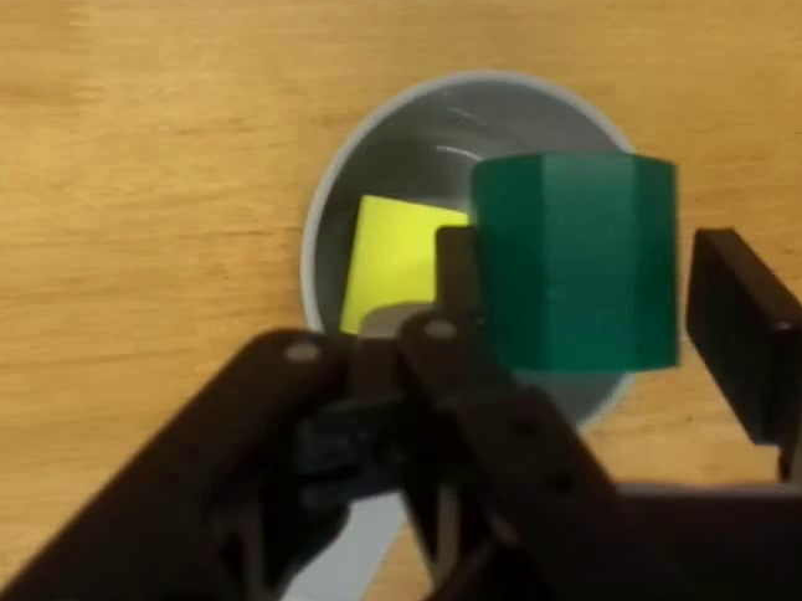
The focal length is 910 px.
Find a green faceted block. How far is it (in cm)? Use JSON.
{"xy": [574, 210], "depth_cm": 15.6}
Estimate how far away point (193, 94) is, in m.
0.246
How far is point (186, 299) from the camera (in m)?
0.243
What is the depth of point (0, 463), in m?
0.231
